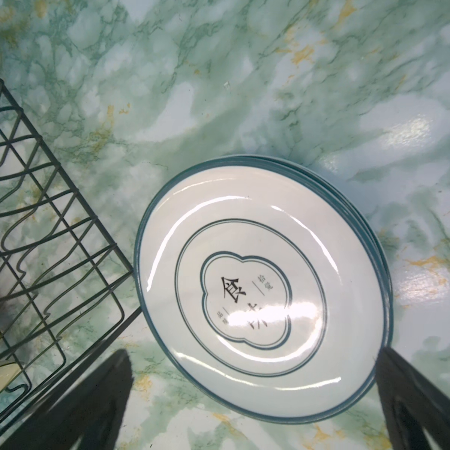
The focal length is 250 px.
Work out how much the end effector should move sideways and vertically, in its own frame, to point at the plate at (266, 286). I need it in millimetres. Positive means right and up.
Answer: +12, -33
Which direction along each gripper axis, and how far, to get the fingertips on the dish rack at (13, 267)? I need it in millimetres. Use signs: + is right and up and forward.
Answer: -313, -115, +210
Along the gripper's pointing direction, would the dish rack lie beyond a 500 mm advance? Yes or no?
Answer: No
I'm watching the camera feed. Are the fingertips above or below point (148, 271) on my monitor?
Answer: Below
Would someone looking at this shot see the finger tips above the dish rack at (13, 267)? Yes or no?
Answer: No
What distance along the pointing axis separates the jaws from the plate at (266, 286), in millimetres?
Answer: 77
